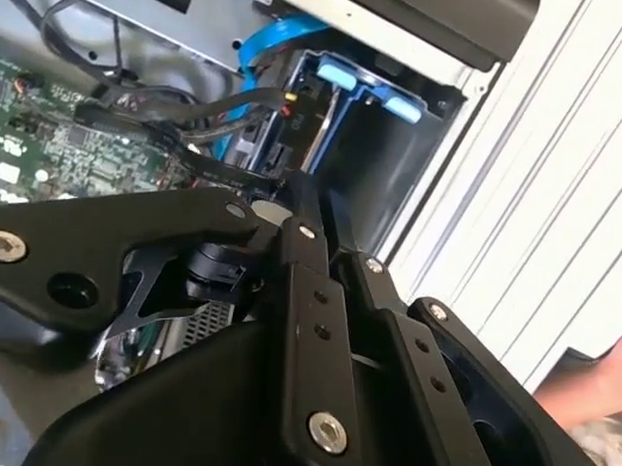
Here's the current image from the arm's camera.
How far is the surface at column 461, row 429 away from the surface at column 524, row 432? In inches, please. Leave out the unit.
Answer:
0.9
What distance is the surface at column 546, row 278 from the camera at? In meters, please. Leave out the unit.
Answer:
0.425
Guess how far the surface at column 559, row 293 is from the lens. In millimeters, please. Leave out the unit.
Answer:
434
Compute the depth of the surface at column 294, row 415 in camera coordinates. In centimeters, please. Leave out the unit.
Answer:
6.6
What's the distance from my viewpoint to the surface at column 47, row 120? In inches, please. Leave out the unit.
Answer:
12.4
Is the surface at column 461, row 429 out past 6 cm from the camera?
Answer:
yes
